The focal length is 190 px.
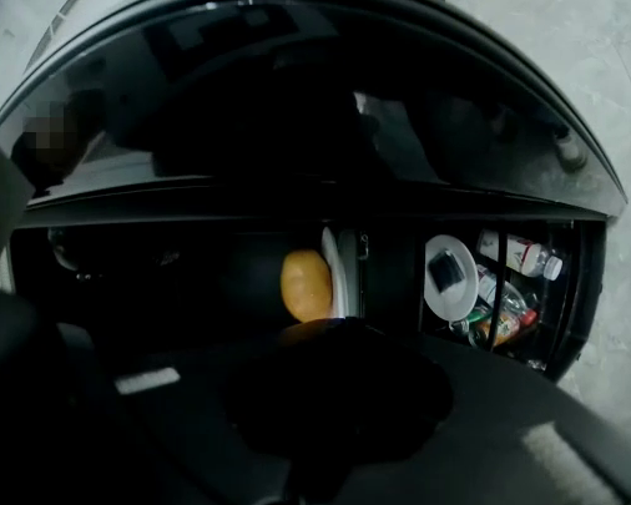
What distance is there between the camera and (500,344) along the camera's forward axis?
26.9 centimetres

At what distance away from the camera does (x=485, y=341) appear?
10.58 inches

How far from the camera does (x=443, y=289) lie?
27.7 cm

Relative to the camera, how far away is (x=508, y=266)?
10.28 inches

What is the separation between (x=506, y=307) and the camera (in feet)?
0.92

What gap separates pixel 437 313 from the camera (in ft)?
0.96

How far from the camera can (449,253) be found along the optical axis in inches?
10.51

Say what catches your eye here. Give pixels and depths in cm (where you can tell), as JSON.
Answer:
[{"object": "white round lid", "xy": [450, 278], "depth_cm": 26.4}, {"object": "food", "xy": [307, 286]}, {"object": "door shelf", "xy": [565, 284]}]

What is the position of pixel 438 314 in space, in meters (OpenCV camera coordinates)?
(0.216, 0.119, 0.291)

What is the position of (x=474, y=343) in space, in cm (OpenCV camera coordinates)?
(32.3, 20.5, 29.7)

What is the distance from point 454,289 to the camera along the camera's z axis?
0.26 m
